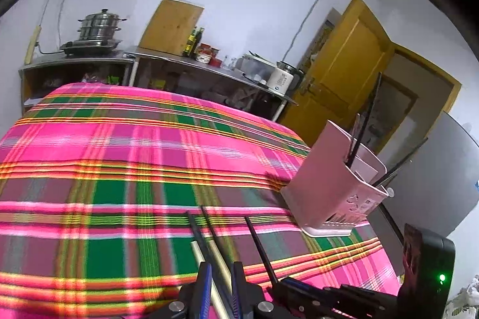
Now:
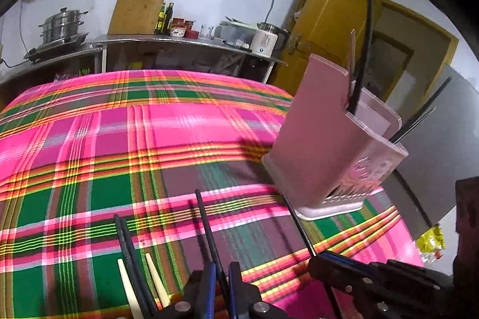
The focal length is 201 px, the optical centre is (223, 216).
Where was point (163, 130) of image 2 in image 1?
[212, 156]
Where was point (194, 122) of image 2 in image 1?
[232, 153]
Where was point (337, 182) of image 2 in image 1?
[334, 211]
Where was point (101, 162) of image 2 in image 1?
[168, 171]
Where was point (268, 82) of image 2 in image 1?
[279, 120]
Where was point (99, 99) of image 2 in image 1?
[153, 115]
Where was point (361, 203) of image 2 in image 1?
[349, 231]
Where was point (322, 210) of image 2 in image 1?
[321, 231]
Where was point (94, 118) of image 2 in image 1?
[154, 132]
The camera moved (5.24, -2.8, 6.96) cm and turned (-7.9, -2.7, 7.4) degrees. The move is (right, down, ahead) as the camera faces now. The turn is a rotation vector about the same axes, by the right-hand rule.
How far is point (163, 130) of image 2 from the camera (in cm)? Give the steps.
In image 1: (212, 156)
Lens distortion: too large to triangulate
Depth by eye ≈ 21.1 cm
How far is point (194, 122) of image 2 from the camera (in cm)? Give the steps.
In image 1: (232, 153)
Lens distortion: too large to triangulate
Depth by eye ≈ 23.6 cm
